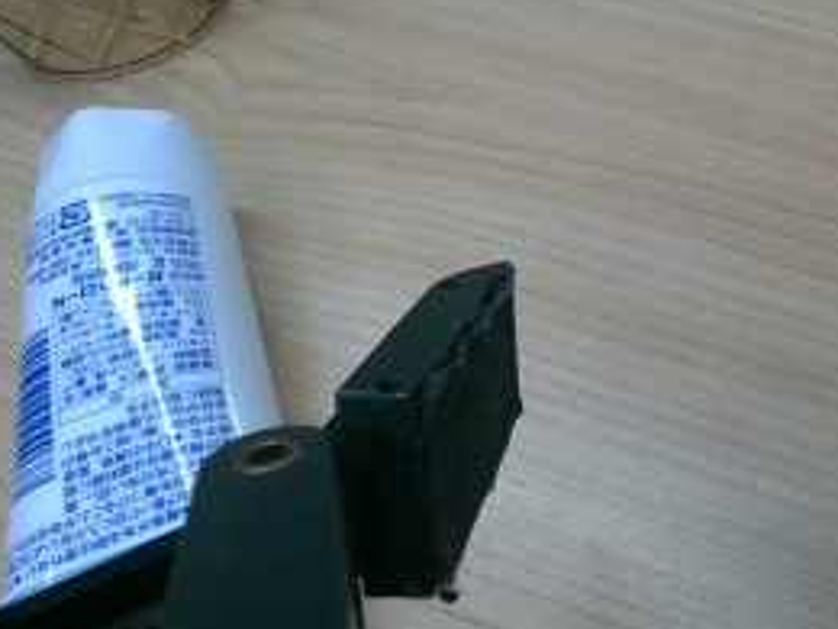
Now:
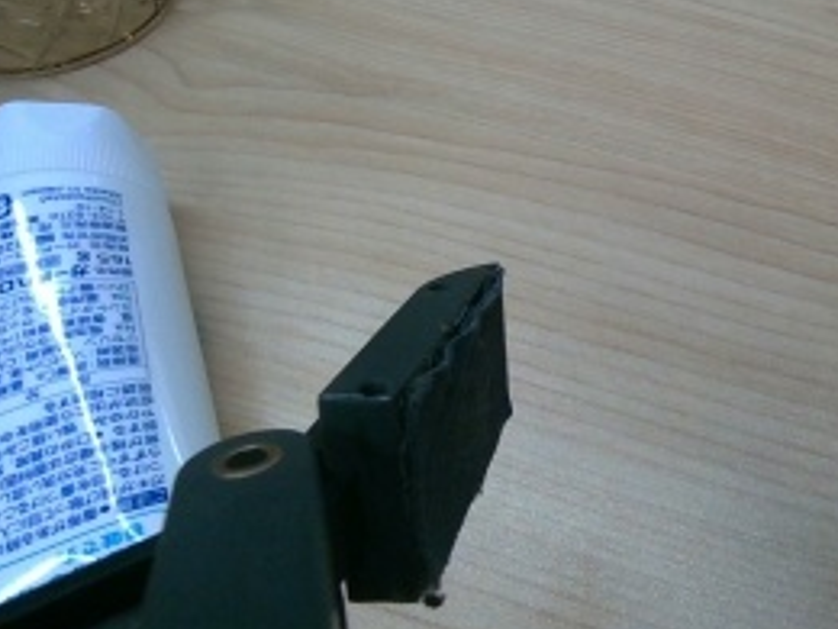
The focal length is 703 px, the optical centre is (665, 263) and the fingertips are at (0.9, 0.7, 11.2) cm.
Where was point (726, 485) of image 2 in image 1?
[735, 482]
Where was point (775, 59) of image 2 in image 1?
[821, 66]
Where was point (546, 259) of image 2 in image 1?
[597, 267]
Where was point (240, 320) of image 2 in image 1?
[300, 324]
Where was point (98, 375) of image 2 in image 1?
[175, 379]
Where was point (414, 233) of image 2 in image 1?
[467, 239]
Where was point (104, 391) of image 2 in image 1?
[182, 395]
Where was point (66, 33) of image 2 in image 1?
[125, 36]
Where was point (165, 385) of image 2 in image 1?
[237, 388]
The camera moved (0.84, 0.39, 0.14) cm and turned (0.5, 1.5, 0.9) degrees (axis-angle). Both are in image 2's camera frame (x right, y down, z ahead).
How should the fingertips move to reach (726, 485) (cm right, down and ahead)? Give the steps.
In image 1: (735, 482)
Lens distortion: small
Corrected for the turn = (735, 482) rotated by (-0.5, -1.5, -0.9) degrees = (720, 487)
Disparity in x = 720 − 726 = -6 px, too small to triangulate
Depth by eye ≈ 14.2 cm
Right of the camera = (x − centre x) × depth / focal length = (726 − 665) × 14.2 / 703 = 1.2 cm
Down from the camera = (y − centre y) × depth / focal length = (485 − 263) × 14.2 / 703 = 4.5 cm
From the fingertips = (right, down, depth) − fingertips = (1.2, 4.5, 14.2) − (0.9, 0.7, 11.2) = (0.3, 3.8, 3.0) cm
Between the fingers? no
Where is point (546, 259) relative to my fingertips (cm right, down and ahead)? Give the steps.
In image 1: (597, 267)
Lens distortion: small
Corrected for the turn = (597, 267) rotated by (-0.5, -1.5, -0.9) degrees = (578, 274)
Disparity in x = 578 − 546 = 32 px
Pixels from centre = 578 − 665 = -87 px
Depth = (focal length × move right − pixels from centre × move ahead) / disparity = (703 × 0.84 − (-87) × 0.14) / 32 = (590.52 − (-12.18)) / 32 = 602.7 / 32 = 18.8 cm
Right of the camera = (x − centre x) × depth / focal length = (546 − 665) × 18.8 / 703 = -3.2 cm
Down from the camera = (y − centre y) × depth / focal length = (259 − 263) × 18.8 / 703 = -0.1 cm
From the fingertips = (right, down, depth) − fingertips = (-3.2, -0.1, 18.8) − (0.9, 0.7, 11.2) = (-4.1, -0.8, 7.6) cm
Between the fingers? no
